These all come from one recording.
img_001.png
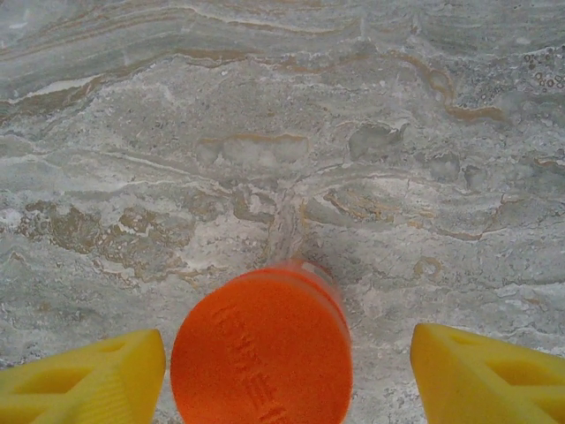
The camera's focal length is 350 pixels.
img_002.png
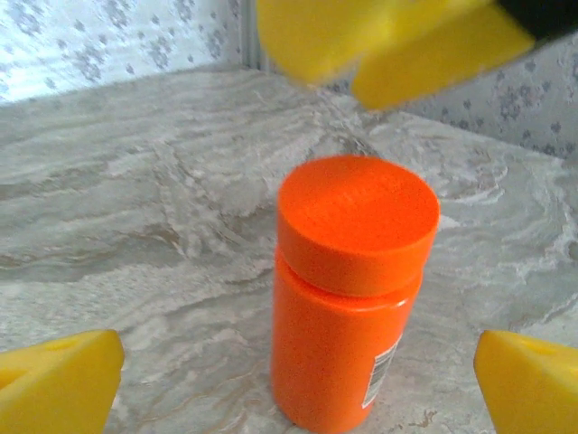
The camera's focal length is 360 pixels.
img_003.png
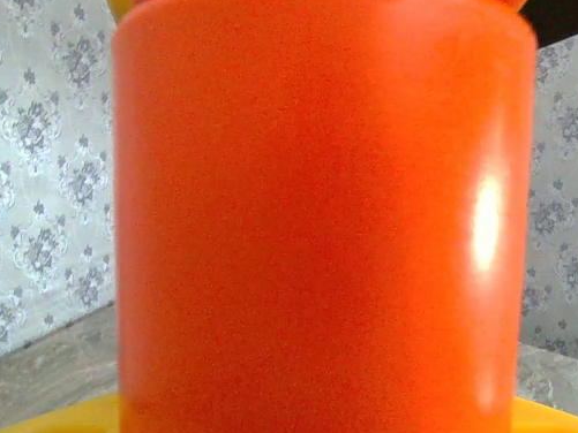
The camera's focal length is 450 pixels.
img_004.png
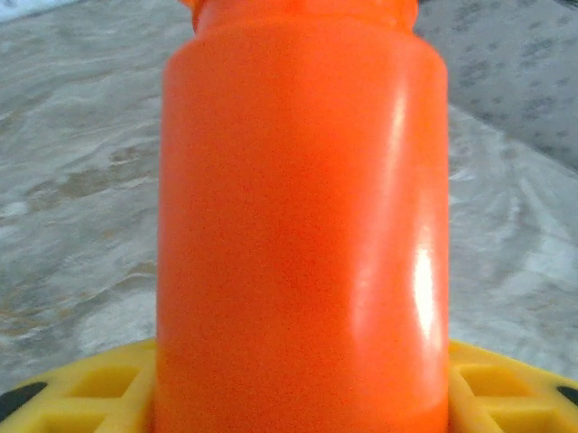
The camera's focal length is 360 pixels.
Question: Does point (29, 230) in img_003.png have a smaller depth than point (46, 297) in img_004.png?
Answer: No

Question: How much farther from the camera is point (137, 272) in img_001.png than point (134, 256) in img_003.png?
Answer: 163 millimeters

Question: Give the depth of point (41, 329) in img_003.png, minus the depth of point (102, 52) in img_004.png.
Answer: 115 millimeters

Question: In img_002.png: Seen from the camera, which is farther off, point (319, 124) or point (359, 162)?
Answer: Point (319, 124)

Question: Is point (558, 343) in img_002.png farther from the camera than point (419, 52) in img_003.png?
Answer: Yes

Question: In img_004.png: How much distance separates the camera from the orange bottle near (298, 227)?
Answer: ~51 millimeters

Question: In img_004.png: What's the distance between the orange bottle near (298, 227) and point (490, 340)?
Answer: ~323 millimeters

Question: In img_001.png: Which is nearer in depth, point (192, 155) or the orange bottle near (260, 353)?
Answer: The orange bottle near (260, 353)

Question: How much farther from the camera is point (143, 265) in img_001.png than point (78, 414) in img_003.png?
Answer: 142 millimeters

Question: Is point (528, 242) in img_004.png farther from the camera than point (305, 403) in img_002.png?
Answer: Yes

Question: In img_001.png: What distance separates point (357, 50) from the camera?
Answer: ~208 millimeters

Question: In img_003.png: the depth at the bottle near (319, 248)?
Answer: ~45 millimeters

